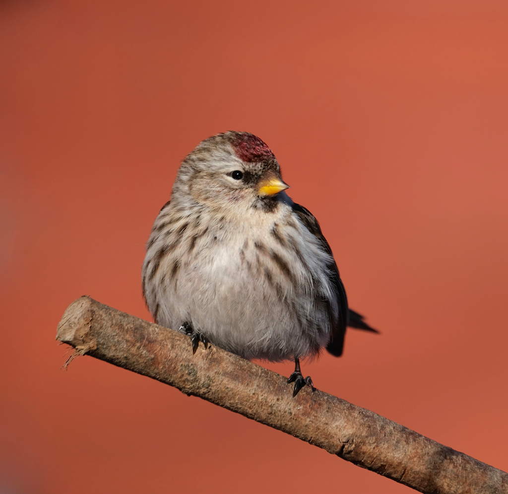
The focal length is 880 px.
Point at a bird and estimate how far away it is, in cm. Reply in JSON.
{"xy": [245, 260], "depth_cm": 22.6}
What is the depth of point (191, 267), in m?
0.228
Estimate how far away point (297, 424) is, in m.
0.205
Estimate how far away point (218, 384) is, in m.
0.200
